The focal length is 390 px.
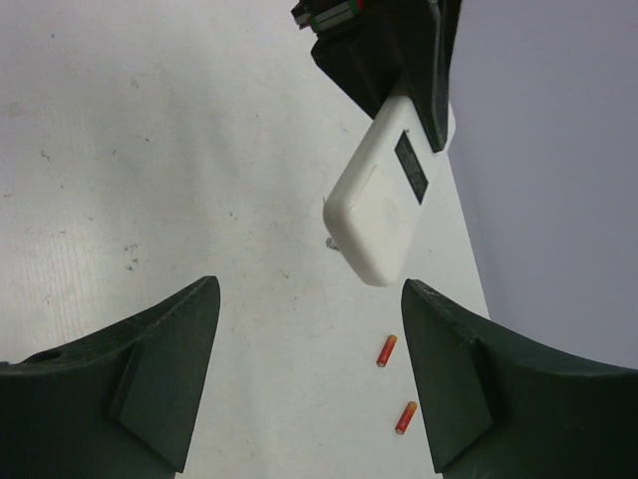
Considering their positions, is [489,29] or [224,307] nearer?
[224,307]

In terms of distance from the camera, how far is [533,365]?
66mm

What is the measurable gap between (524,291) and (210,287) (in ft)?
2.228

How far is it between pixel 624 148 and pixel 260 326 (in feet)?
1.907

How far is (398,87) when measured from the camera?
204mm

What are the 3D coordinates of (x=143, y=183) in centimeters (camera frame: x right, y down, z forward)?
(-14.5, -4.6, 32.7)

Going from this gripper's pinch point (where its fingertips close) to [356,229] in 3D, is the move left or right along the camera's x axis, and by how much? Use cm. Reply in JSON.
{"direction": "right", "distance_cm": 1.9}

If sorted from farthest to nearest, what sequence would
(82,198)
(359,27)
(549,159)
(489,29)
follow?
(489,29) > (549,159) > (82,198) > (359,27)

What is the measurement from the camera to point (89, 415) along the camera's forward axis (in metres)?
0.064

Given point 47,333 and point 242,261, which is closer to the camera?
point 47,333

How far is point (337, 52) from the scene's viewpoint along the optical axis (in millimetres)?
199

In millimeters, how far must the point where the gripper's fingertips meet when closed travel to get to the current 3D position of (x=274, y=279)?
248

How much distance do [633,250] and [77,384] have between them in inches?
27.88

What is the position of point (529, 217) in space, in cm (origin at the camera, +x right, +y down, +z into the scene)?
(36.6, -3.6, 67.0)

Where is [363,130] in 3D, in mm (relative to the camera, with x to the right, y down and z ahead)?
(67, -156, 567)

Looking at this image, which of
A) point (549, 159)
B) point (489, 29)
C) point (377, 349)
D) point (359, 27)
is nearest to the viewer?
point (359, 27)

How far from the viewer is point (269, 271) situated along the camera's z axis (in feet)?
1.287

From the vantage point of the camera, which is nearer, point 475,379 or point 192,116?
point 475,379

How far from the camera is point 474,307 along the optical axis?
65.6 cm

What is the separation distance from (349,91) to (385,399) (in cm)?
36.7

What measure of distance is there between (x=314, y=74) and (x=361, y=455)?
46.3 cm

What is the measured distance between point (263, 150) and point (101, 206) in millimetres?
181

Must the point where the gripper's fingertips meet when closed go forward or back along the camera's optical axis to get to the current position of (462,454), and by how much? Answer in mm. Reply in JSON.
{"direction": "back", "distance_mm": 59}

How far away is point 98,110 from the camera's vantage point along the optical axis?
31.7 cm

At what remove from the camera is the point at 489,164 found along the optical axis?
0.718 metres

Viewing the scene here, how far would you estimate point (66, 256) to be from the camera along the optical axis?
0.276m

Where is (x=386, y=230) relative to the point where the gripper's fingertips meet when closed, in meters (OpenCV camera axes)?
(0.034, -0.022, 0.026)
